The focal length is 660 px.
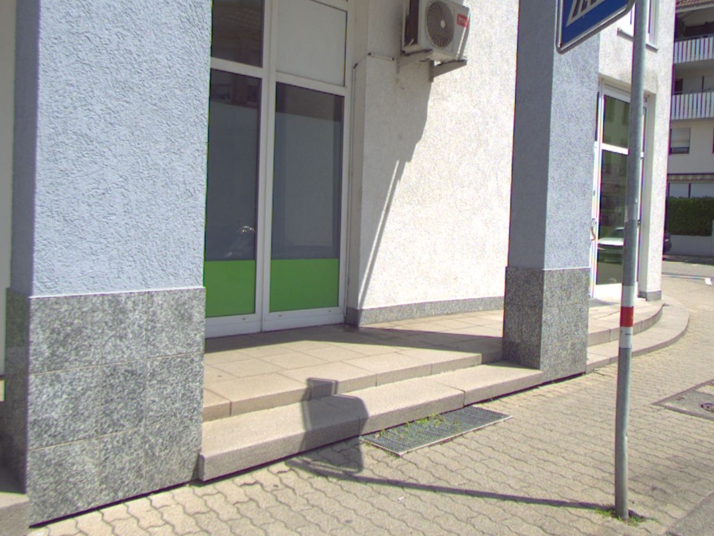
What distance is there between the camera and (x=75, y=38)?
270cm

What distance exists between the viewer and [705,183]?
32.7 meters

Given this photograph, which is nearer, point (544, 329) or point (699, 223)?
point (544, 329)

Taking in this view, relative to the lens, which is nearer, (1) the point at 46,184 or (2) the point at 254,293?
(1) the point at 46,184

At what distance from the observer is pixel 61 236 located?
108 inches

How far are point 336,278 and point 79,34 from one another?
13.1ft

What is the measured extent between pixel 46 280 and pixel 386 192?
14.0 feet

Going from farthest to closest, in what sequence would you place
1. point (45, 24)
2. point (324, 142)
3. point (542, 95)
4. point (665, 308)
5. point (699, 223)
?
point (699, 223) > point (665, 308) > point (324, 142) > point (542, 95) > point (45, 24)

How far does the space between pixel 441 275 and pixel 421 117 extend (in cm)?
168

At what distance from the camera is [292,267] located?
6055 mm

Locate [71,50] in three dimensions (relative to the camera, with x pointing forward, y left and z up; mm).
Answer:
(2683, 1197, 874)

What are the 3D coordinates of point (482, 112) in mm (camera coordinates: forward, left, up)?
(7561, -1442, 1731)

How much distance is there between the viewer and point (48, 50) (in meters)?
2.64

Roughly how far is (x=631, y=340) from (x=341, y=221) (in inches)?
133

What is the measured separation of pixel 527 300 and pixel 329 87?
2.62 m

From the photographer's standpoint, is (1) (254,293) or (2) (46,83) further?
(1) (254,293)

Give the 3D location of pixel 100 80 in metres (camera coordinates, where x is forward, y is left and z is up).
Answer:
(2.79, 1.11, 0.78)

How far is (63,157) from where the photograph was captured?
2.72 meters

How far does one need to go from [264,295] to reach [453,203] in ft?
8.47

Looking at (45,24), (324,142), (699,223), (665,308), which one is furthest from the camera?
(699,223)

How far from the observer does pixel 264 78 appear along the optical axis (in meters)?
5.67

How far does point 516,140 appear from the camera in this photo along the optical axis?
18.4 feet

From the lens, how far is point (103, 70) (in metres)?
2.81
